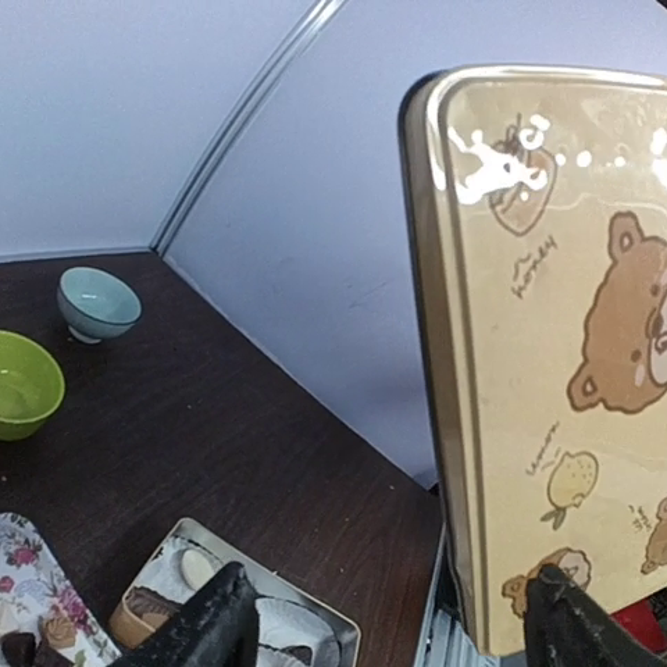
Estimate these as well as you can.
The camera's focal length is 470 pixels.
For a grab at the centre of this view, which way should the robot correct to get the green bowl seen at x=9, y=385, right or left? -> Left
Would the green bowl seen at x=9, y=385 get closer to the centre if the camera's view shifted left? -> Yes
